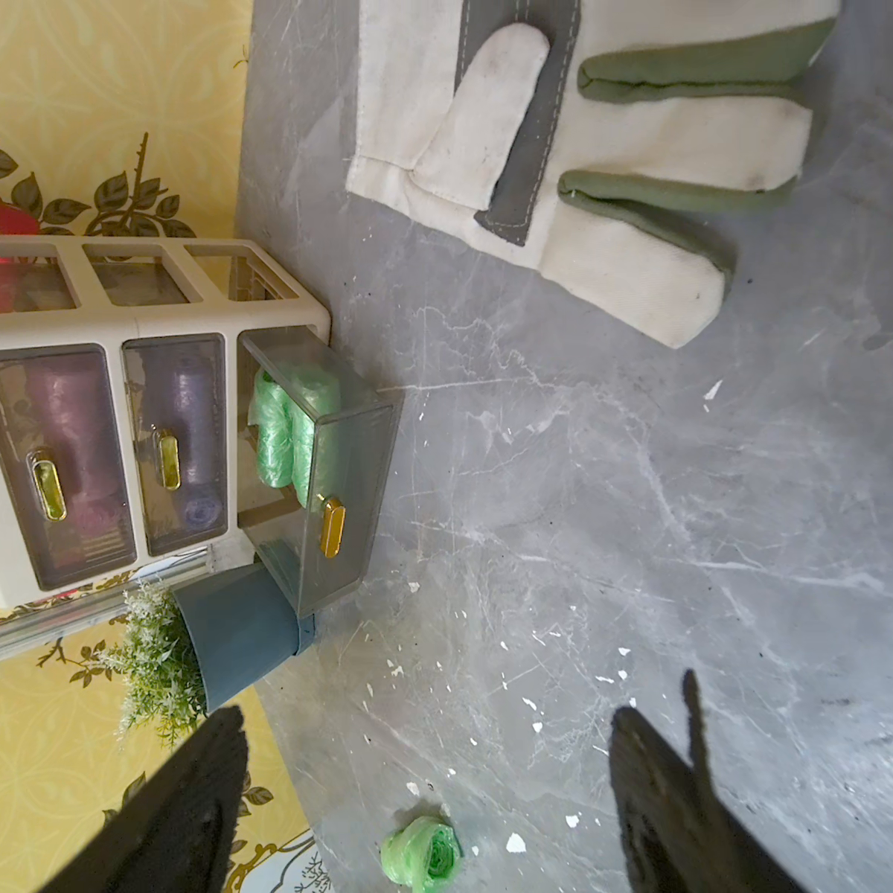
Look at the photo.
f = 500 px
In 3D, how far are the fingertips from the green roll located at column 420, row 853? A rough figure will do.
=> The green roll located at column 420, row 853 is 41cm away.
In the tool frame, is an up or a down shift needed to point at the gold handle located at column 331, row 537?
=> It's down in the gripper's frame.
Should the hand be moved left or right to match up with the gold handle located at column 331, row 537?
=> The answer is left.
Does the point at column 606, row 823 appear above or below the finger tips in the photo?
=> The point at column 606, row 823 appears below the finger tips in the photo.
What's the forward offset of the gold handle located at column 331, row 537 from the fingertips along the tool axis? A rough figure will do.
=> Around 24cm forward.
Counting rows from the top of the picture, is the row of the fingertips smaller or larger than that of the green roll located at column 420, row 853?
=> The row number is smaller for the fingertips.
